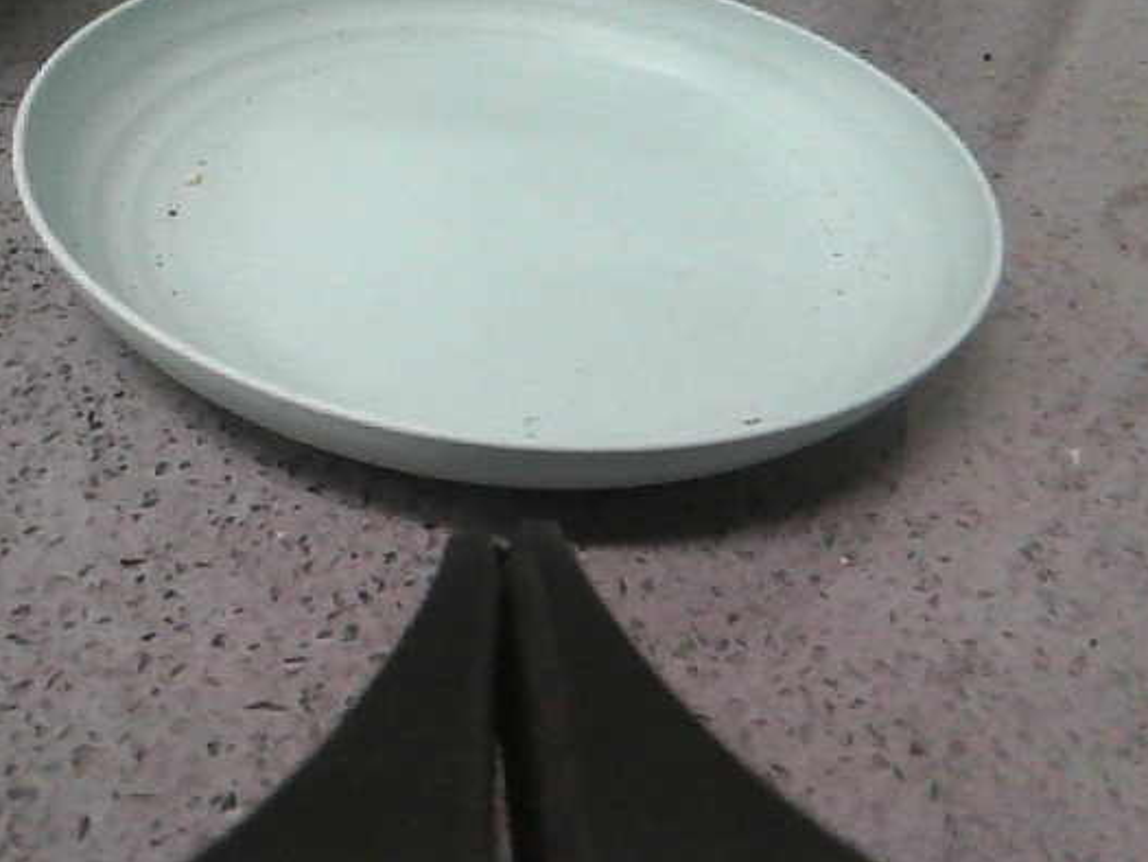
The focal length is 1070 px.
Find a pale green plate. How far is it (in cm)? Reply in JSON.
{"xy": [464, 215], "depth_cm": 25.0}
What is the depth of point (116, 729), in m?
0.146
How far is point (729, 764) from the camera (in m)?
0.071
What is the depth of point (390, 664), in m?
0.086
